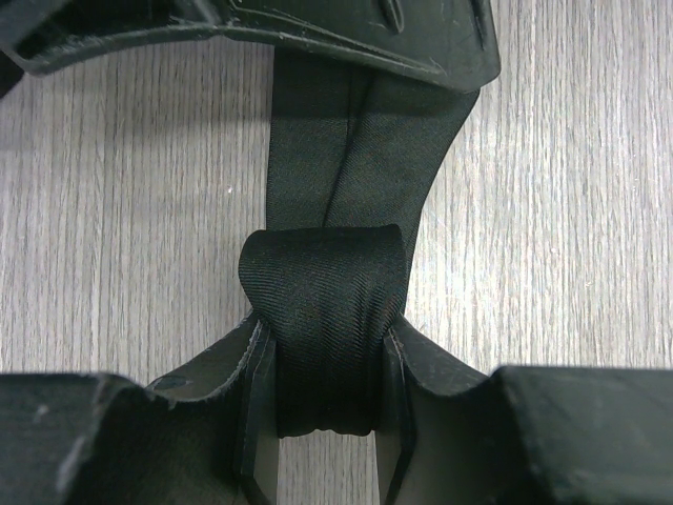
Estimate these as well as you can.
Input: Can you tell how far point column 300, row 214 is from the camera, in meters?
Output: Approximately 0.154 m.
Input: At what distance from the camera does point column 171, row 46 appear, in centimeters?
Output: Looks like 16.0 cm.
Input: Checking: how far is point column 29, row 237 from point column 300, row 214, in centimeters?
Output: They're about 10.3 cm apart.
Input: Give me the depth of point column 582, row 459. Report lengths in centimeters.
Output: Its depth is about 3.1 cm.
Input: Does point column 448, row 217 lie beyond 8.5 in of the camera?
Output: nope
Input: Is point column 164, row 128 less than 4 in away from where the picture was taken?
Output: nope
